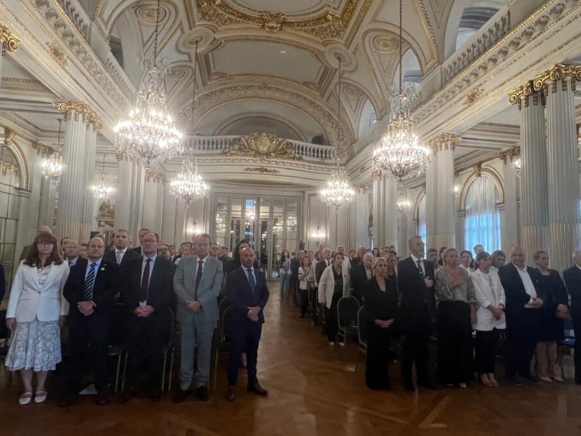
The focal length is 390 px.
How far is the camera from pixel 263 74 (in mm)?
14320

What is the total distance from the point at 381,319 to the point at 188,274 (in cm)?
189

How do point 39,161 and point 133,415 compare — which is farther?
point 39,161

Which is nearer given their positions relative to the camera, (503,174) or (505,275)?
(505,275)

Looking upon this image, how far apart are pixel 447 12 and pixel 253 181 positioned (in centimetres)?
946

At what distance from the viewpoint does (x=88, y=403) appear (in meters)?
3.39

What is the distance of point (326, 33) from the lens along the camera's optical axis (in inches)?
428

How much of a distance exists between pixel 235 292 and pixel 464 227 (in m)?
10.3

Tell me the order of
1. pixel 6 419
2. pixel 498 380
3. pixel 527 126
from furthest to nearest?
pixel 527 126
pixel 498 380
pixel 6 419

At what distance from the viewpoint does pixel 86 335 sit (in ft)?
11.4

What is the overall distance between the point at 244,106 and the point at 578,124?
11.2 m

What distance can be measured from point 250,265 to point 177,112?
11.6 meters

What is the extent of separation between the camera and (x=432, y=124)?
8.54 m

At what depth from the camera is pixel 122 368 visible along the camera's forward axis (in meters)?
4.10

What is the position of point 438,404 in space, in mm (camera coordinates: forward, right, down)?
(3408, 1297, 1634)

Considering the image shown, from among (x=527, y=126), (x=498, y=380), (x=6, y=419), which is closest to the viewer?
(x=6, y=419)

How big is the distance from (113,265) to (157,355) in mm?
887

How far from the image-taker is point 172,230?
47.0 feet

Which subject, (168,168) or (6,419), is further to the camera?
(168,168)

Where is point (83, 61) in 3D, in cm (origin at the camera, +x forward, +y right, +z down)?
(709, -360, -274)

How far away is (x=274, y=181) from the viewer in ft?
47.1

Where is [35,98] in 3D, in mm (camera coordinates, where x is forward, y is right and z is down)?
(7274, -4534, -2126)

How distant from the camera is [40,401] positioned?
3396 mm
